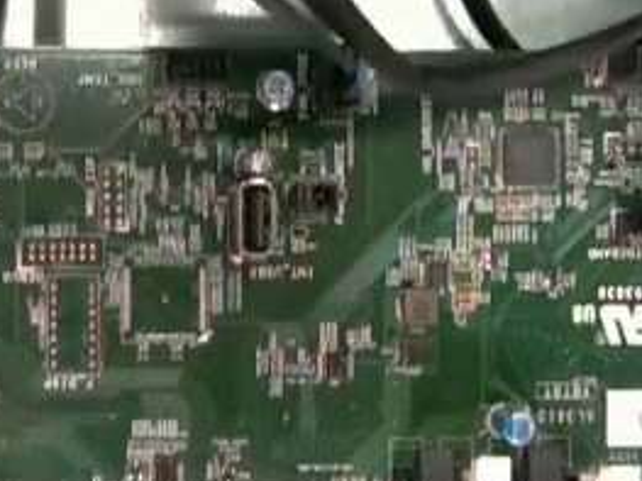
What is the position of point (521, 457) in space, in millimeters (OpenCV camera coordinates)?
(37, 42, 192)

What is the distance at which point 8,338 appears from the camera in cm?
18.4

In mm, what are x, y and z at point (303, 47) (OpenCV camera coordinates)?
(-4, -39, 201)

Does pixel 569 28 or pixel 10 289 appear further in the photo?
pixel 569 28

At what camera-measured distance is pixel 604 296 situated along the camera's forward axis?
0.690 feet

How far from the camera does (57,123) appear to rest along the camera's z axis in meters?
0.190

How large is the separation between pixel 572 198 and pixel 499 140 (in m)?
0.019

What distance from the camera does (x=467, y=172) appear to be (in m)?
0.206

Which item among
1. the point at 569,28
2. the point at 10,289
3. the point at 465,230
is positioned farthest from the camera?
the point at 569,28

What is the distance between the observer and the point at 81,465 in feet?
0.607

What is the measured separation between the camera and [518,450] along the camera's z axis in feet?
0.647

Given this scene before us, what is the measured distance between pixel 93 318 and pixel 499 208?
0.278ft

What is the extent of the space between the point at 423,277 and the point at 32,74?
3.48 inches

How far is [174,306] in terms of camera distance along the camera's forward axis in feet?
0.629

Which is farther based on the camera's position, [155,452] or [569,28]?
[569,28]

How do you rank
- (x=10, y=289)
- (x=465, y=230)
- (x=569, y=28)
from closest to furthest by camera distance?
(x=10, y=289)
(x=465, y=230)
(x=569, y=28)

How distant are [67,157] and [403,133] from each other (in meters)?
0.068

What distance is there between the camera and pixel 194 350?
7.55 inches

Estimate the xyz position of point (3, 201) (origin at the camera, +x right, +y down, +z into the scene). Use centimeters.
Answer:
(-6.3, -0.8, 18.6)

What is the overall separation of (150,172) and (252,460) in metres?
0.061

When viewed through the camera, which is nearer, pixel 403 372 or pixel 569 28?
pixel 403 372

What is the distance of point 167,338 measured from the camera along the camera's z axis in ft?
0.626
